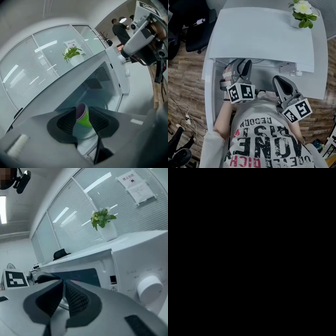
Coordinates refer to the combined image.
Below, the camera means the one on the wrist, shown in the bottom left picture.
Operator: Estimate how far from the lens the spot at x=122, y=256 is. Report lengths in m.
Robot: The spot at x=122, y=256 sits about 0.085 m away.
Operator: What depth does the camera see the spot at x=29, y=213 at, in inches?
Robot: Roughly 76.8 in.
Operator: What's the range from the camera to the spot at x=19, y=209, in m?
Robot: Maybe 1.439 m.
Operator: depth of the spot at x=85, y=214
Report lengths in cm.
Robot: It's 94.9 cm away.
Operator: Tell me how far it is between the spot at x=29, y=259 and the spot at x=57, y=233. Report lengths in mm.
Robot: Straight line: 2364 mm.
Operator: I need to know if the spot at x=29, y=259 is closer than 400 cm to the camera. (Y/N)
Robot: Y
